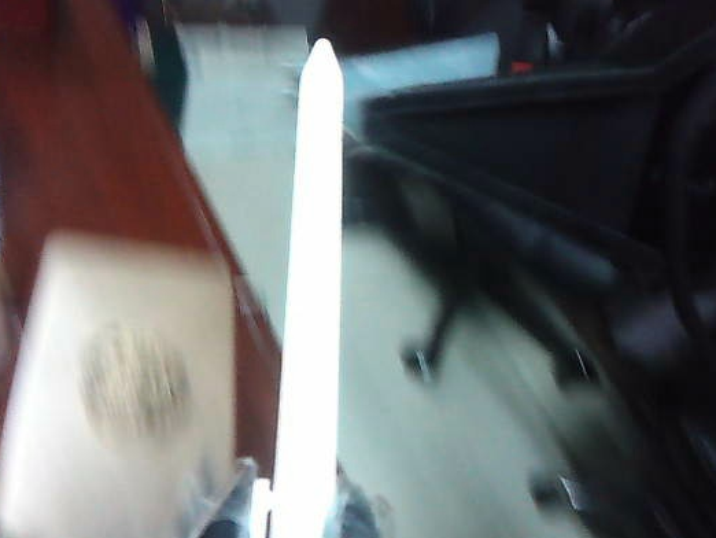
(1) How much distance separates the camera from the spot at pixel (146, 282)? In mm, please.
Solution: Depth: 320 millimetres.
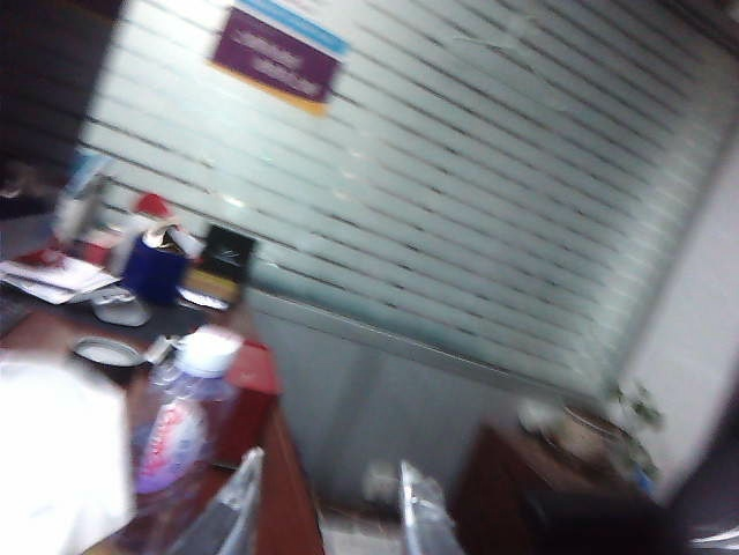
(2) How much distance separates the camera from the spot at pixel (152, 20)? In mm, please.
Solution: Depth: 1136 millimetres.
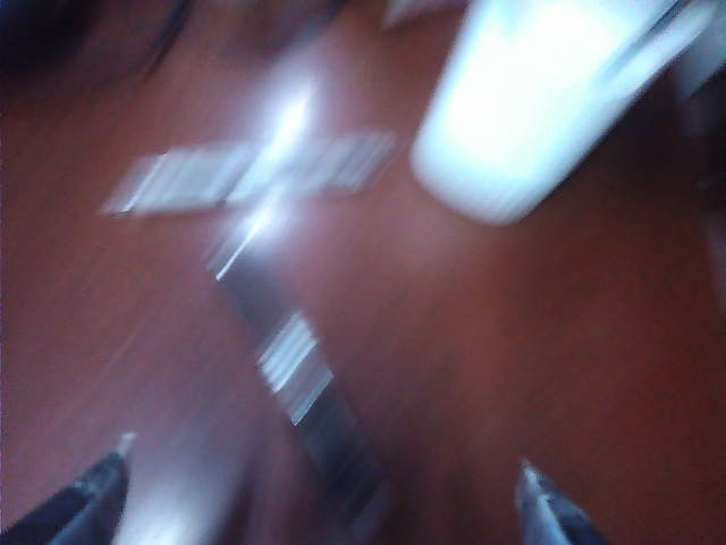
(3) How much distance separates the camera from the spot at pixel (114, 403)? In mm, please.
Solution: Depth: 222 millimetres.
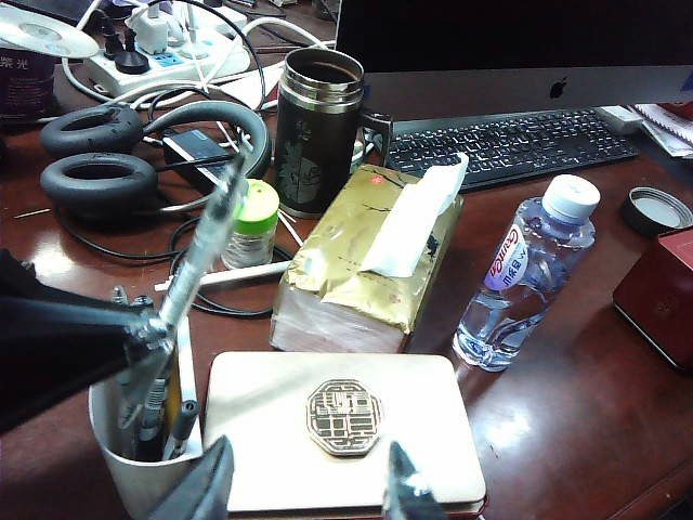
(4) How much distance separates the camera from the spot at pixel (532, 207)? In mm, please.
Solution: Depth: 354 millimetres.
